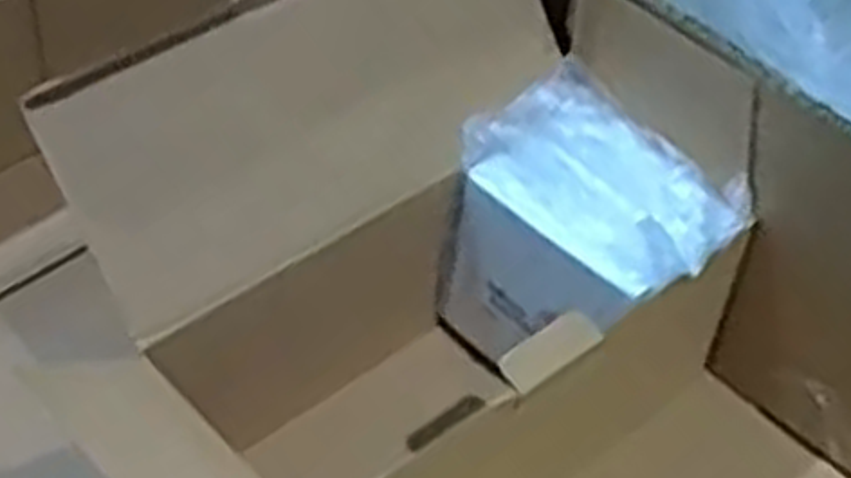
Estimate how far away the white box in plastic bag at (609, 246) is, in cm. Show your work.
Endpoints: (447, 332), (693, 162)
True span: about 11.6 cm
Apparent span = sqrt((693 - 447)^2 + (332 - 162)^2) = 299 px
Focal length: about 1350 px
Distance from the camera = focal length * true span / apparent span = 1350 * 11.6 / 299 = 52.4 cm
